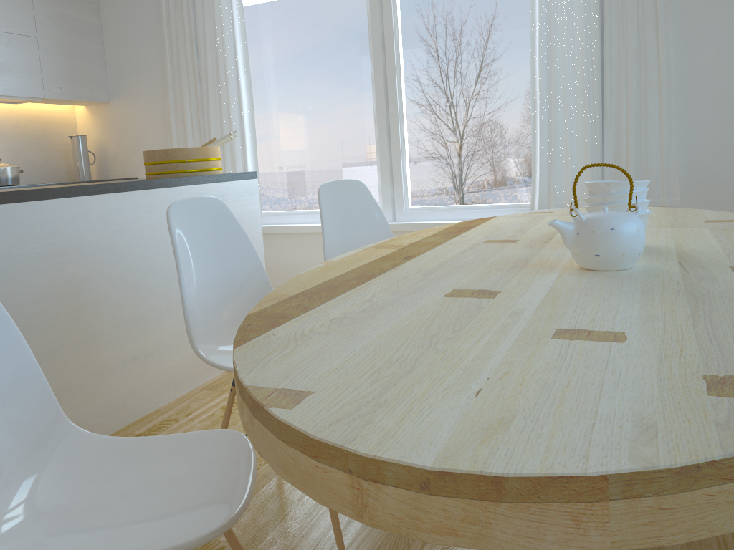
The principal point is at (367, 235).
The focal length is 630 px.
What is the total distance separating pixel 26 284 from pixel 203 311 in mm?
775

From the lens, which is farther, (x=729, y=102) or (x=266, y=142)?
(x=266, y=142)

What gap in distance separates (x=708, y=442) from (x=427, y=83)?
12.2ft

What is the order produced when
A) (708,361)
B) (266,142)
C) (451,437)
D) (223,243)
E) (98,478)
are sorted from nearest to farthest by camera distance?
(451,437), (708,361), (98,478), (223,243), (266,142)

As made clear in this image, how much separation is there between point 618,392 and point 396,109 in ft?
11.9

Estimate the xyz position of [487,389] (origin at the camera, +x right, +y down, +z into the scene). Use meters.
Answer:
(0.13, 0.16, 0.67)

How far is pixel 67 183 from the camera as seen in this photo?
440cm

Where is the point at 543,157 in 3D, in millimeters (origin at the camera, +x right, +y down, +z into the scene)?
(1015, -443, 3644)

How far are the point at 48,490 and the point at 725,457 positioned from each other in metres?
1.02

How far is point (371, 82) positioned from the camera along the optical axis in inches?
166

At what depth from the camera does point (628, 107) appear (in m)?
3.43

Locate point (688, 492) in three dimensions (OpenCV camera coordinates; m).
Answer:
(0.25, 0.20, 0.50)

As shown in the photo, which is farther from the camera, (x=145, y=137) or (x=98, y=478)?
(x=145, y=137)

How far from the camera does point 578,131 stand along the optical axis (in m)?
3.53

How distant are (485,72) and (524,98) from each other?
0.95 ft

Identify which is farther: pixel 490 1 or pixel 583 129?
pixel 490 1

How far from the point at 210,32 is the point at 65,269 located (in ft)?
8.86

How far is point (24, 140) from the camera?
15.6 ft

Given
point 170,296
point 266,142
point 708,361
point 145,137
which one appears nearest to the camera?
point 708,361

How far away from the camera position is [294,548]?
1622 millimetres

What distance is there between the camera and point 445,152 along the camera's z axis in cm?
406

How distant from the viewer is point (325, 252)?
237cm

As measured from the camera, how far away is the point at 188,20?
453cm
